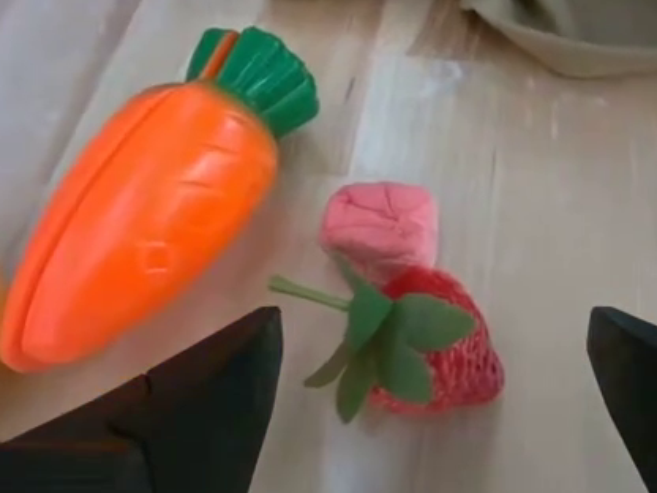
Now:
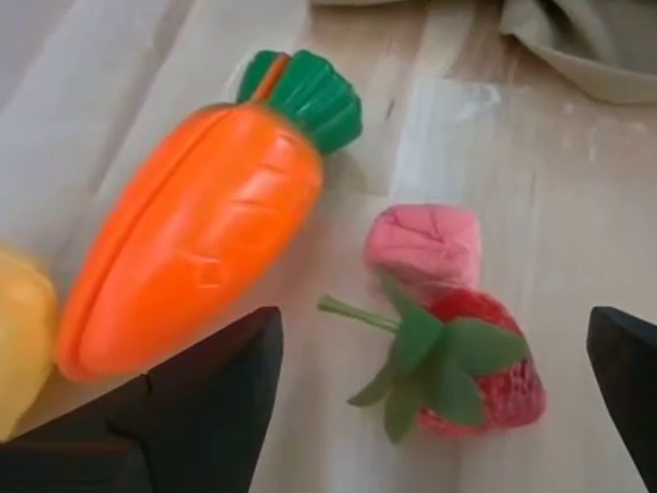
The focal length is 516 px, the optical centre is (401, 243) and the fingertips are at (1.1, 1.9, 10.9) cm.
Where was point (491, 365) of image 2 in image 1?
[440, 340]
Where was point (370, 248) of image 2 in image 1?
[324, 228]
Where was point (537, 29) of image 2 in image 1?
[499, 3]
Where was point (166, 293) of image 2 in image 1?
[113, 279]
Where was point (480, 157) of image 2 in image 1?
[441, 134]
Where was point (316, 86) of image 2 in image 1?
[266, 64]
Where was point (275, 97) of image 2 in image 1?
[223, 76]
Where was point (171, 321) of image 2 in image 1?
[118, 307]
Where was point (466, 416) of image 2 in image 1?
[416, 393]
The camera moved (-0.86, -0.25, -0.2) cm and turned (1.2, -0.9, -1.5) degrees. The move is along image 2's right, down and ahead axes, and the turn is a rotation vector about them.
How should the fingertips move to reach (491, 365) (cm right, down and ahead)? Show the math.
Same point in image 1: (440, 340)
Lens distortion: small
Without the rotation = (440, 340) rotated by (-1.2, 0.9, 1.5) degrees = (446, 352)
Shift in x = 446 − 491 = -45 px
Pixels from centre = 446 − 401 = 45 px
Depth = (focal length × move right − pixels from centre × move ahead) ÷ shift = (516 × (-0.86) − 45 × (-0.2)) ÷ (-45) = (-443.76 − (-9)) ÷ (-45) = -434.76 ÷ (-45) = 9.7 cm
Right of the camera = (x − centre x) × depth ÷ focal length = (491 − 401) × 9.7 ÷ 516 = 1.7 cm
Down from the camera = (y − centre y) × depth ÷ focal length = (365 − 243) × 9.7 ÷ 516 = 2.3 cm
Offset = (right, down, depth) − fingertips = (1.7, 2.3, 9.7) − (1.1, 1.9, 10.9) = (0.6, 0.4, -1.2) cm
Between the fingers? yes
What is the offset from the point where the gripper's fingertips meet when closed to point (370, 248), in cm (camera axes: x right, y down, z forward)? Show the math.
Same point in image 1: (324, 228)
Lens distortion: small
Without the rotation = (324, 228) rotated by (-1.2, 0.9, 1.5) degrees = (333, 237)
Shift in x = 333 − 370 = -37 px
Pixels from centre = 333 − 401 = -68 px
Depth = (focal length × move right − pixels from centre × move ahead) ÷ shift = (516 × (-0.86) − (-68) × (-0.2)) ÷ (-37) = (-443.76 − 13.6) ÷ (-37) = -457.36 ÷ (-37) = 12.4 cm
Right of the camera = (x − centre x) × depth ÷ focal length = (370 − 401) × 12.4 ÷ 516 = -0.7 cm
Down from the camera = (y − centre y) × depth ÷ focal length = (248 − 243) × 12.4 ÷ 516 = 0.1 cm
Offset = (right, down, depth) − fingertips = (-0.7, 0.1, 12.4) − (1.1, 1.9, 10.9) = (-1.8, -1.8, 1.5) cm
Between the fingers? no
